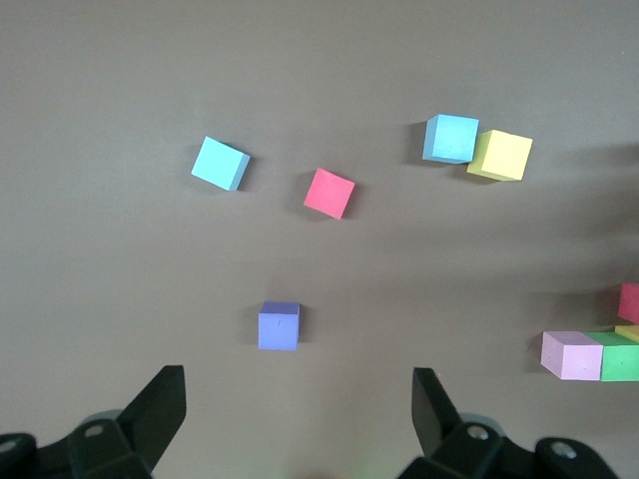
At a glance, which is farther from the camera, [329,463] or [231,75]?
[329,463]

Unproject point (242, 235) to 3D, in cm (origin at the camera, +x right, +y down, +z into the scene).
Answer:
(-13.3, -1.5, 64.0)

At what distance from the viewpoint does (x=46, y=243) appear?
0.639 m

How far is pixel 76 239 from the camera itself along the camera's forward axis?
0.639 metres

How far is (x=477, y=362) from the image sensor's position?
0.673 meters

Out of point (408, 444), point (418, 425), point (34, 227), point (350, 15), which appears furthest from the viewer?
point (408, 444)

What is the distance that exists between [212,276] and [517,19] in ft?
2.088

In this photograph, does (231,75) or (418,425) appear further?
(231,75)

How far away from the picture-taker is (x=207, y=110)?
61.2 cm

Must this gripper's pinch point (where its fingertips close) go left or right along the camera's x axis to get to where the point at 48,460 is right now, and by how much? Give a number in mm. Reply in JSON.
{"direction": "left", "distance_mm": 61}

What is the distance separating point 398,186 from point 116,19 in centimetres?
51.1

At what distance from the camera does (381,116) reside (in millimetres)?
614

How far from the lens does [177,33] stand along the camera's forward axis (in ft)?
1.953

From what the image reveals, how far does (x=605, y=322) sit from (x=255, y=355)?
0.610m

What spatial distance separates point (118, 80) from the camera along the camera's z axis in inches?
23.79

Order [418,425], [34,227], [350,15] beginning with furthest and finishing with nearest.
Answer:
[34,227] > [350,15] > [418,425]

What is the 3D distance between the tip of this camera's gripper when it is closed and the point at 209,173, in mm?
461

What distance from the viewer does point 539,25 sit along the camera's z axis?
597 mm

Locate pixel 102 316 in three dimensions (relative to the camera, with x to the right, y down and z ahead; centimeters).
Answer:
(-37.7, 12.5, 65.8)

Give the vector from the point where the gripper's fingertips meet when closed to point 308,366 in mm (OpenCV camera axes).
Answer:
(-15, 152, 508)

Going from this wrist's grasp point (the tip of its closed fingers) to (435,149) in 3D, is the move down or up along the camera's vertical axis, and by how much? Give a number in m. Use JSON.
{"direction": "up", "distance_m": 0.201}

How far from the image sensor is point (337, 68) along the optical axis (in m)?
0.604

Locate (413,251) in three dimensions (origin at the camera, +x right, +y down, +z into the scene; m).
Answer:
(0.152, 0.014, 0.645)

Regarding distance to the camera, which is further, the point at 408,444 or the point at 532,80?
the point at 408,444

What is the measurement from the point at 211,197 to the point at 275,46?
257mm

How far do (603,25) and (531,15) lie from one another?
11.3cm

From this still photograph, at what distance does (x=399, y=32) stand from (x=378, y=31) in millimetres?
33
